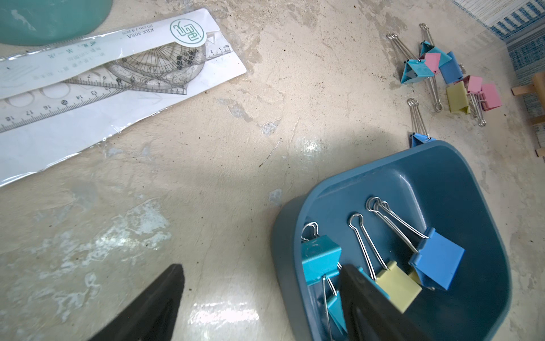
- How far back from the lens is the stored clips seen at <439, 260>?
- 194 mm
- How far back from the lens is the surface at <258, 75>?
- 206 mm
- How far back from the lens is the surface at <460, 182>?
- 207 mm
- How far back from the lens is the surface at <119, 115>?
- 148 mm
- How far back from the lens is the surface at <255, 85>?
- 202 mm
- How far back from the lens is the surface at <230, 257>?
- 158 mm
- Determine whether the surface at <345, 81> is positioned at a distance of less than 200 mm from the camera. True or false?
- False
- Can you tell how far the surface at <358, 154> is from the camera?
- 233 mm
